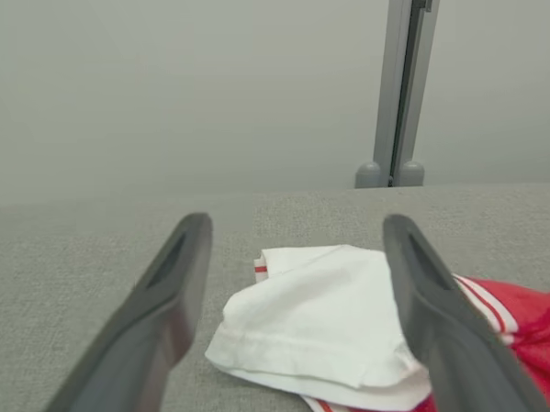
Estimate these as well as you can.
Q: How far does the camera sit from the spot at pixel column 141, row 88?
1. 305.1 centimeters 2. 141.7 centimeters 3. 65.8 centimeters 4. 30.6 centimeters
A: 3. 65.8 centimeters
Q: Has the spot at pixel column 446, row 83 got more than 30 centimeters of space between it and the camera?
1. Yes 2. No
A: 1. Yes
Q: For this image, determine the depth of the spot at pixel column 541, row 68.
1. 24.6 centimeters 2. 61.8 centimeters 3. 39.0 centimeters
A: 2. 61.8 centimeters
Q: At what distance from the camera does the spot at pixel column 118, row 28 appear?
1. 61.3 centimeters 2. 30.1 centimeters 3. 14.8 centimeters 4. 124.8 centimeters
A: 1. 61.3 centimeters
